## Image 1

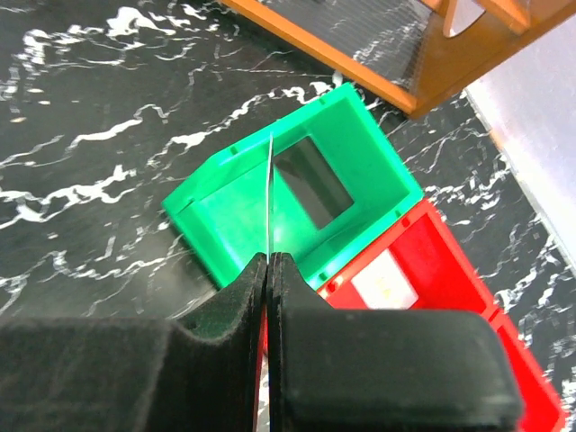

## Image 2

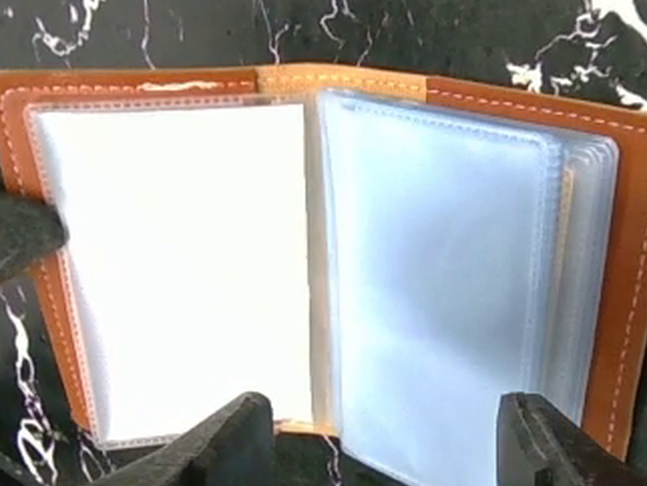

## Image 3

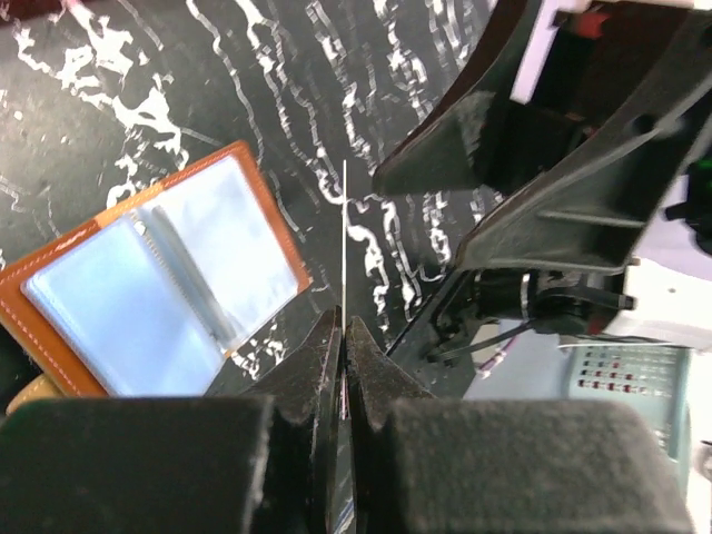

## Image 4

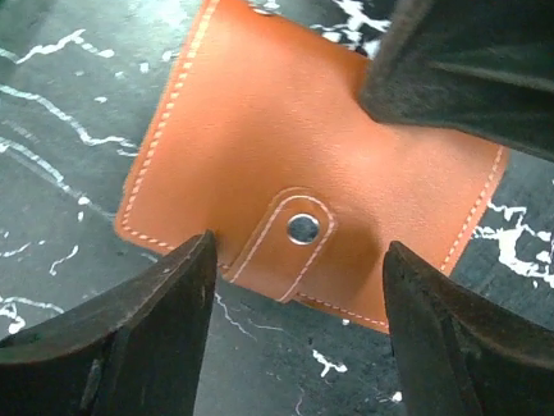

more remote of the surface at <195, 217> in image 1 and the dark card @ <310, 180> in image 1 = dark card @ <310, 180> in image 1
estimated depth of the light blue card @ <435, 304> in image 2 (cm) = 17.4
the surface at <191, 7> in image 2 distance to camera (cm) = 21.3
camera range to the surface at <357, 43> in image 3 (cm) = 34.8
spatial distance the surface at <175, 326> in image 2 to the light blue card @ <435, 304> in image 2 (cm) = 6.9
